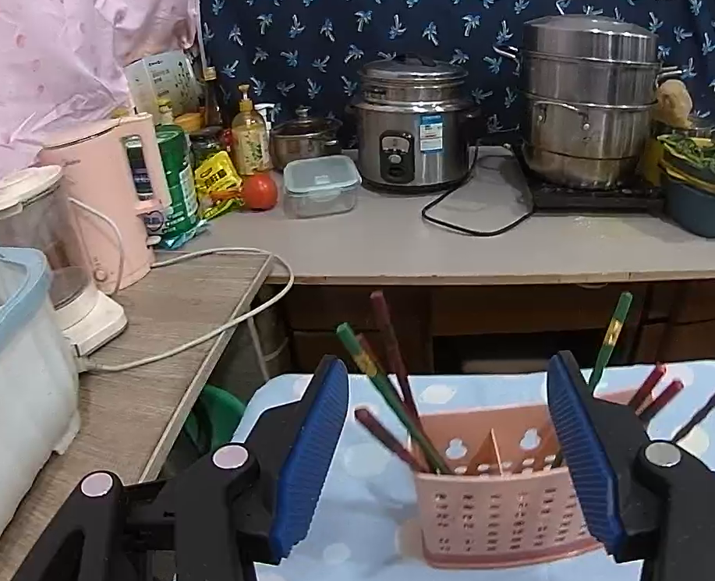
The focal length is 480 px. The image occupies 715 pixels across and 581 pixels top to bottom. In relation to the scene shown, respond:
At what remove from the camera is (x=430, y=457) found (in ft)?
1.101

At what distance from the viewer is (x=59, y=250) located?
26.12 inches

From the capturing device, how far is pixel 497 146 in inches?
47.62

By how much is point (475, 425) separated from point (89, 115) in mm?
878

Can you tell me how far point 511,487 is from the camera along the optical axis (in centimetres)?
29.0

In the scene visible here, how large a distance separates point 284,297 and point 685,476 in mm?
877

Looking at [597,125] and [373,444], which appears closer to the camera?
[373,444]

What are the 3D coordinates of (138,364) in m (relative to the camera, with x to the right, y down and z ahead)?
(-0.269, 0.094, 0.539)

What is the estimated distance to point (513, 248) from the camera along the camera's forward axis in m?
0.758

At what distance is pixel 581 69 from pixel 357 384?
2.098ft

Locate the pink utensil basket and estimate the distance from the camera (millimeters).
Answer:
(503,497), 298 millimeters

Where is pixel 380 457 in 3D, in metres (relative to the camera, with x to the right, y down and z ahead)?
(0.020, 0.176, 0.485)

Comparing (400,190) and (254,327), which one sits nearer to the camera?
(254,327)

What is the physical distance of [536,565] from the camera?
0.348 meters

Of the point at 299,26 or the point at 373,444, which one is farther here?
the point at 299,26

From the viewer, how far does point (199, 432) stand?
77.2cm

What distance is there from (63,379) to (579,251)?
2.453 ft

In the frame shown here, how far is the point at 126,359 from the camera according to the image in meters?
0.552
